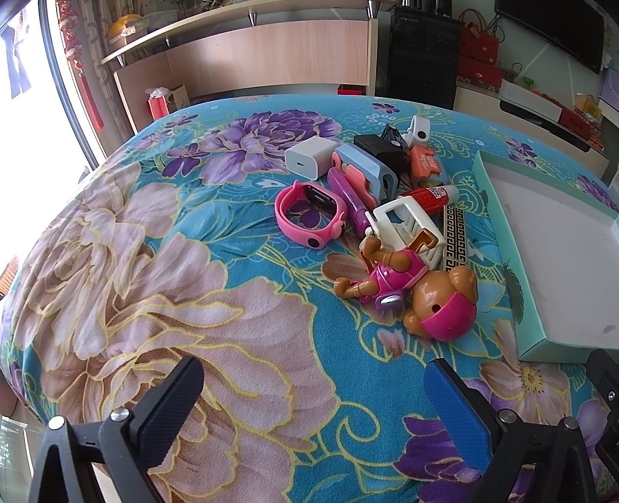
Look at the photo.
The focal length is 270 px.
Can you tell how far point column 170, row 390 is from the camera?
0.075 m
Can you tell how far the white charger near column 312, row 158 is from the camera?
0.236 m
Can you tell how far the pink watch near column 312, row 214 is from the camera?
0.215 m
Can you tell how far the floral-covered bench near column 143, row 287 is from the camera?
0.176 m
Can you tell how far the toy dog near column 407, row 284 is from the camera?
0.136 m
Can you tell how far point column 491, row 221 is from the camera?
0.200 m
